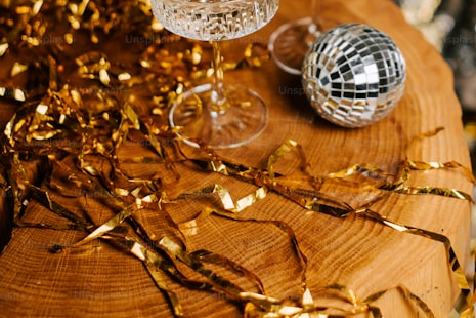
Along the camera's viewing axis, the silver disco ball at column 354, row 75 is 97.4cm out.
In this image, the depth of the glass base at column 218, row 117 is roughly 101.9cm.
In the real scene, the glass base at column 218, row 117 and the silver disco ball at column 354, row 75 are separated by 12.4cm, point to point.
